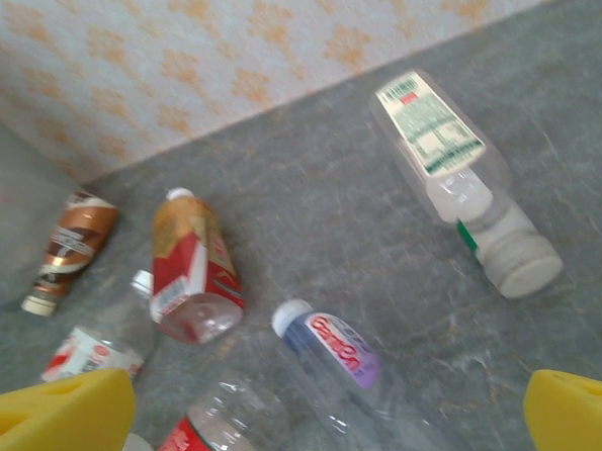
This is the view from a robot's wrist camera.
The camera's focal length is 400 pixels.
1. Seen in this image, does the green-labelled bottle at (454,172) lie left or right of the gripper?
Right
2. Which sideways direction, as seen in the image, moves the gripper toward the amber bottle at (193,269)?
Left
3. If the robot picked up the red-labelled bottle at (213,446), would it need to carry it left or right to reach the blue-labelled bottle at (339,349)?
Right
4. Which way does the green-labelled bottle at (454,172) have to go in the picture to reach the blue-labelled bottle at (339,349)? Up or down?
Down
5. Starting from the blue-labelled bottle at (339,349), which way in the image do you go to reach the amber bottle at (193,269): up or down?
Up
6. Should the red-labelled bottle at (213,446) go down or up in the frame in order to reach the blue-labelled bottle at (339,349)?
Up
